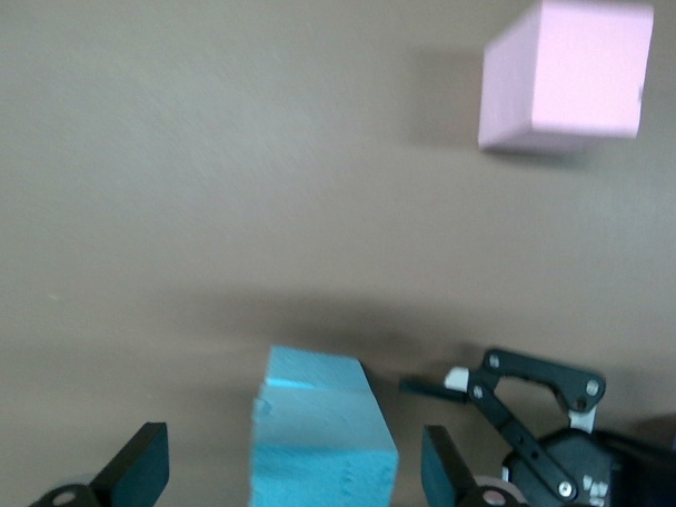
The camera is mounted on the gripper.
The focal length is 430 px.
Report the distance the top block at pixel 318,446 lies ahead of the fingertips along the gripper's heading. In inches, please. 0.3 in
